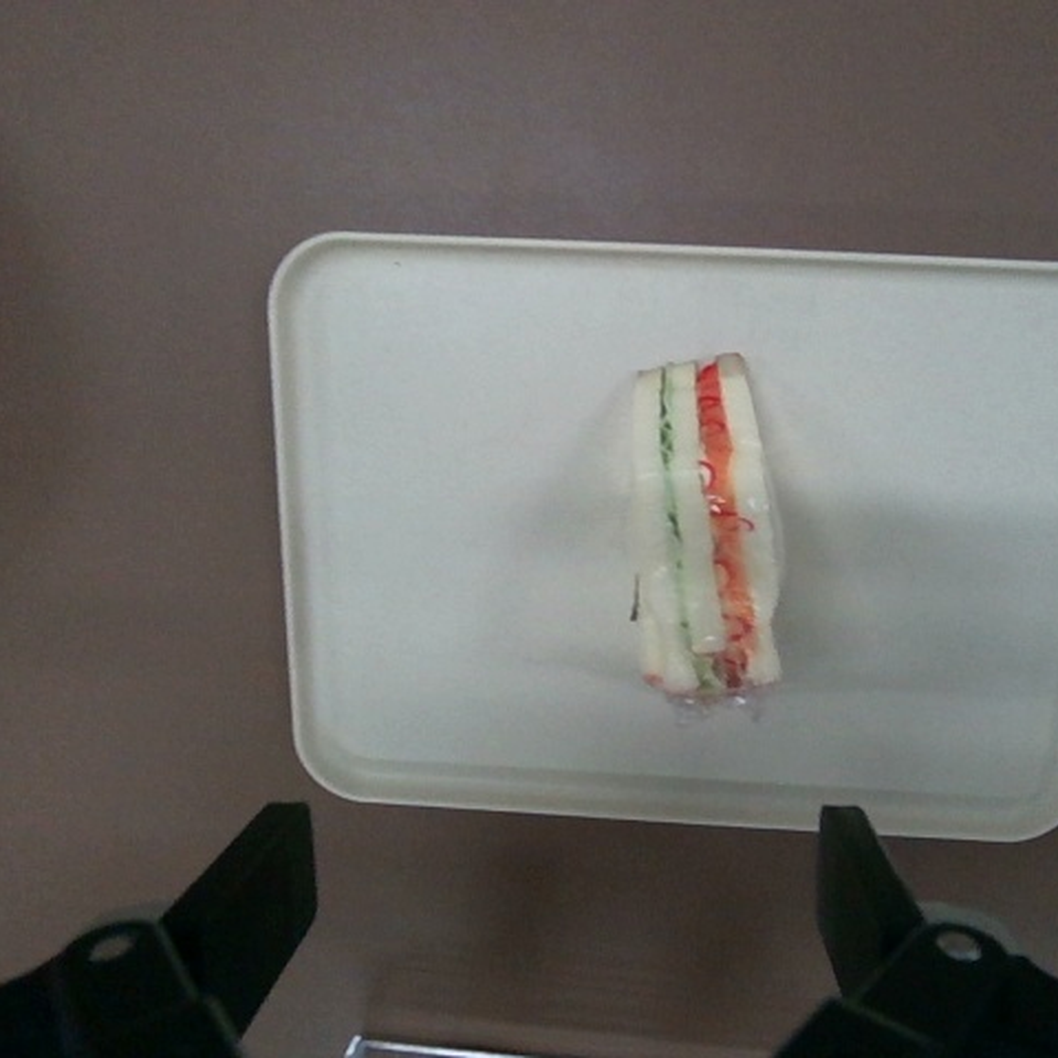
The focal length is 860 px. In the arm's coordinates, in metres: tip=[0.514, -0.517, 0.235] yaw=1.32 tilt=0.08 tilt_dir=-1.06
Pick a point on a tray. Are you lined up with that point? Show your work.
Tray: at (433, 508)
Spot straight below the gripper: (634, 544)
Error right in the image ~ -0.092 m
Error up in the image ~ 0.017 m
Image right, in the arm's axes = (cos(yaw), sin(yaw)) = (cos(1.32), sin(1.32)) = (0.248, 0.969)
Image up, in the arm's axes = (-sin(yaw), cos(yaw)) = (-0.969, 0.248)
Move = error right * image right + error up * image up = -0.092 * (0.248, 0.969) + 0.017 * (-0.969, 0.248) = (-0.039, -0.085) m
Goal = tip + move = (0.514, -0.517) + (-0.039, -0.085) = (0.475, -0.602) m
Length of the move = sqrt((-0.039)**2 + (-0.085)**2) = 0.094 m
Lined up (within 0.02 m)? 0.094 >= 0.02, so no
